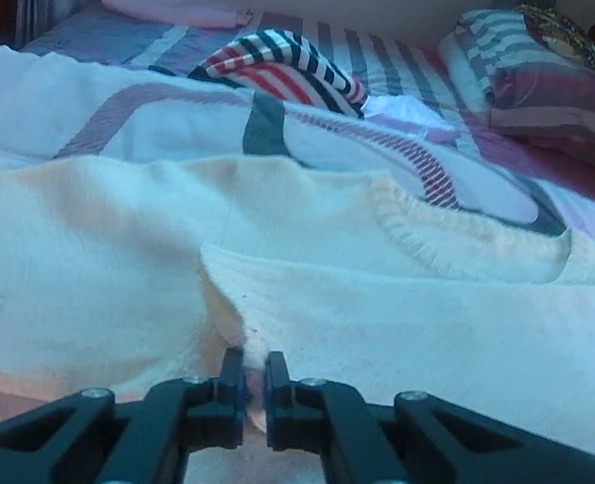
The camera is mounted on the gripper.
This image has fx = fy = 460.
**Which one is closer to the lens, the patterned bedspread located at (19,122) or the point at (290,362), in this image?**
the point at (290,362)

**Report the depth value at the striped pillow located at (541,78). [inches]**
44.2 inches

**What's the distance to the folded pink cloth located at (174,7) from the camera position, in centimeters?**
140.1 centimeters

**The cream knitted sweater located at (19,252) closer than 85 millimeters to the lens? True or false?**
false

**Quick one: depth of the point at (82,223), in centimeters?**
21.0 centimeters

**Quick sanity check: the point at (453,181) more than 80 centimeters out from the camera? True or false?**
false

